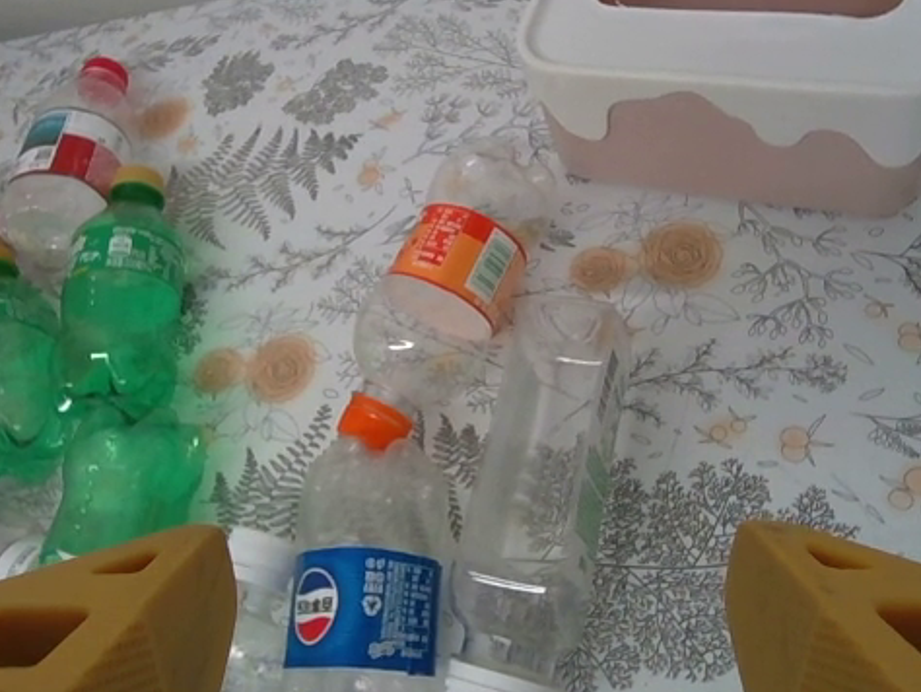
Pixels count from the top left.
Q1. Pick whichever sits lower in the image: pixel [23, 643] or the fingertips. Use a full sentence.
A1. In the image, pixel [23, 643] appears lower than the fingertips.

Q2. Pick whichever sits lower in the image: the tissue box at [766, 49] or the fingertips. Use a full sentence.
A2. The fingertips are lower in the image.

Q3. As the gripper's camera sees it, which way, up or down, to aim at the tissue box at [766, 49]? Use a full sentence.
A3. In this camera frame, the fingers aim at the tissue box at [766, 49] once they move up.

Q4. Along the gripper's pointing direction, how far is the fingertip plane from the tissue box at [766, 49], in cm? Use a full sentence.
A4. Ignoring sideways offset, the tissue box at [766, 49] is ahead of the fingertips along the gripper's pointing direction by 26.0 cm.

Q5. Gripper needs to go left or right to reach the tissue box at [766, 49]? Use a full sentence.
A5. To grasp the tissue box at [766, 49], the jaws have to slide right.

